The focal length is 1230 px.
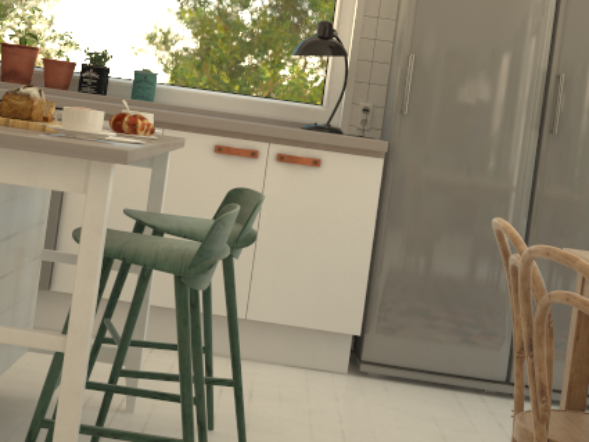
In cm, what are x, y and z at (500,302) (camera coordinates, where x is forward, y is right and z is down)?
(491, 80, 31)

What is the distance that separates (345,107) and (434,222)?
76 centimetres

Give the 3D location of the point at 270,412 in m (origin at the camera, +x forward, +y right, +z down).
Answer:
(4.16, -0.08, 0.63)

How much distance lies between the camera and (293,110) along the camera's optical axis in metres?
5.49

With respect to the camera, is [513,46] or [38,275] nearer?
[38,275]

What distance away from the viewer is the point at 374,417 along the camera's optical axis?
170 inches

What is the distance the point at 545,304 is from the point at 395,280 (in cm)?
281

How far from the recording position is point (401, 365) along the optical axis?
4.92m

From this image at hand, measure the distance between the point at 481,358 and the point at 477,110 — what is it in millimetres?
964

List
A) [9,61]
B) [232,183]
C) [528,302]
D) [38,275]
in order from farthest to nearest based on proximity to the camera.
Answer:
[9,61] > [232,183] > [38,275] > [528,302]

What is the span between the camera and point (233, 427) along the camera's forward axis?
3887mm

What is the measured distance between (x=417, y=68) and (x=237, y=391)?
193 centimetres

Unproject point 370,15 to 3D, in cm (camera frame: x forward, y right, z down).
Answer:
(532, 33, -89)

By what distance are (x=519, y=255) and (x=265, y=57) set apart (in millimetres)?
3099

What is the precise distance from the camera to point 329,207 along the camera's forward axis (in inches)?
190

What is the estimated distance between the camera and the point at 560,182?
16.0 feet

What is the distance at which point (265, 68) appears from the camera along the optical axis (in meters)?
5.51

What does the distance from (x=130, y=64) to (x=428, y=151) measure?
1.49m

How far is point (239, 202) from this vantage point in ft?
11.8

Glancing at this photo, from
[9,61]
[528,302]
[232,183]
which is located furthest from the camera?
[9,61]

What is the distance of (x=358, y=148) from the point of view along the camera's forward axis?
4.83 metres

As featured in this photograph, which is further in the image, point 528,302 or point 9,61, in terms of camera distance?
point 9,61
